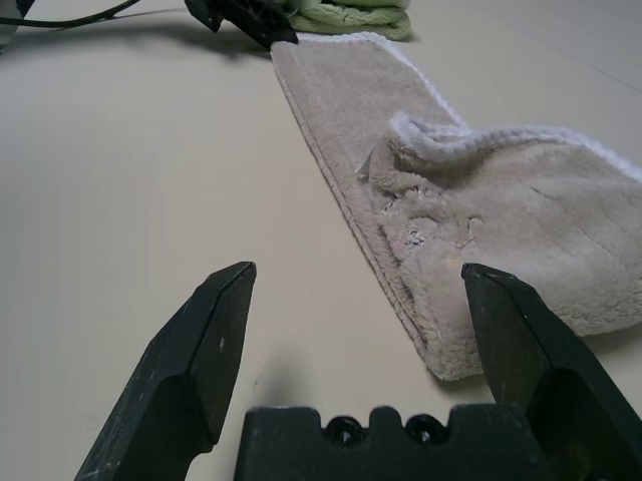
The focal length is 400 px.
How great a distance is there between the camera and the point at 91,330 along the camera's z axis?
5.61 inches

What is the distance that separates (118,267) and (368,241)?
110 millimetres

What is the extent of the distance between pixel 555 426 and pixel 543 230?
11.2cm

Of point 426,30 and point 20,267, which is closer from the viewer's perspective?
point 20,267

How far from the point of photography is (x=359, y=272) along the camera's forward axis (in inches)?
7.02

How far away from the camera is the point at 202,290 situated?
0.308 ft

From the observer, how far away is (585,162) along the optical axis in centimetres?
18.4

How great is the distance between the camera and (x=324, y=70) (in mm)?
329

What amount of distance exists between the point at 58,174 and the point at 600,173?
26.6cm

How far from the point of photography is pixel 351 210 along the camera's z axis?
20.0 cm

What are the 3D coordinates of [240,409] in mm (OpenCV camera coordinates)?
(-25, 55, 129)

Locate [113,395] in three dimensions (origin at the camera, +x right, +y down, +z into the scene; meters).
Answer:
(-0.066, 0.050, 0.127)

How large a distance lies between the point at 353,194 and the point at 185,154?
102mm

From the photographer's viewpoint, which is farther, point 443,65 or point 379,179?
point 443,65

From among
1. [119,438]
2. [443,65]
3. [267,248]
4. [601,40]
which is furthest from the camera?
[601,40]

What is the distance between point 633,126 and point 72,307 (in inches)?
16.62

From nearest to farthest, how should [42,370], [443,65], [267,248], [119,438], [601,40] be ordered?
[119,438] → [42,370] → [267,248] → [443,65] → [601,40]

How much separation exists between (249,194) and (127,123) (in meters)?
0.10

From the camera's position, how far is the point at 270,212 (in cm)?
20.0

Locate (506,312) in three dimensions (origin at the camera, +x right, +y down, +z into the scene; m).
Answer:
(0.045, 0.017, 0.093)

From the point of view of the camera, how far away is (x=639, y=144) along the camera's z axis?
30.4 cm

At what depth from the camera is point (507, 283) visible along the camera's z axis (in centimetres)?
9.8
